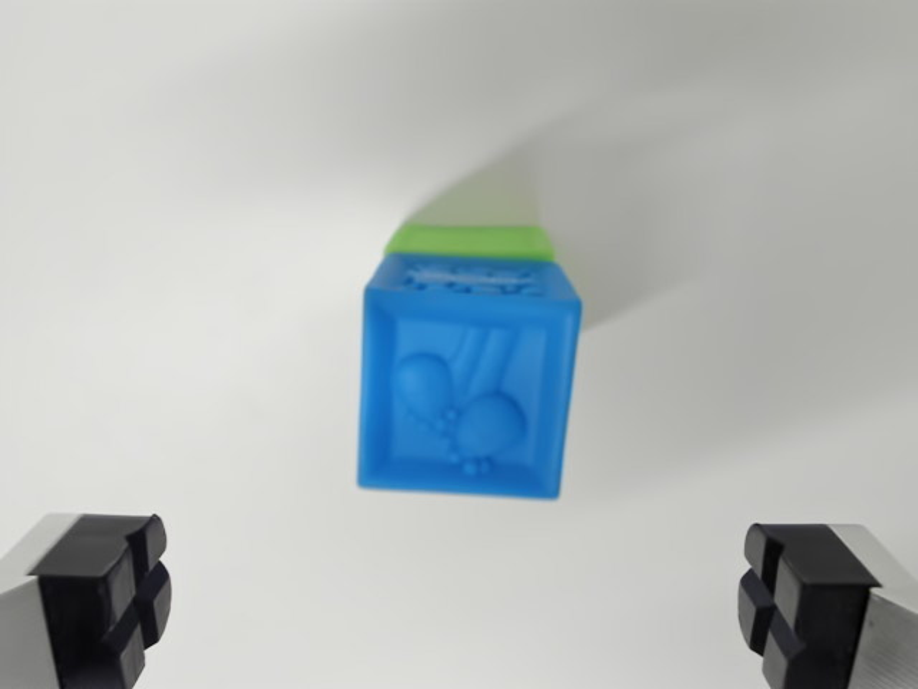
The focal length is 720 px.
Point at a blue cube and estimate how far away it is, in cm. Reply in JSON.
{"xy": [469, 338], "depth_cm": 18.1}
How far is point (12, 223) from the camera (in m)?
0.277
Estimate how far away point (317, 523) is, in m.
0.312
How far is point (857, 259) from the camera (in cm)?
27.7
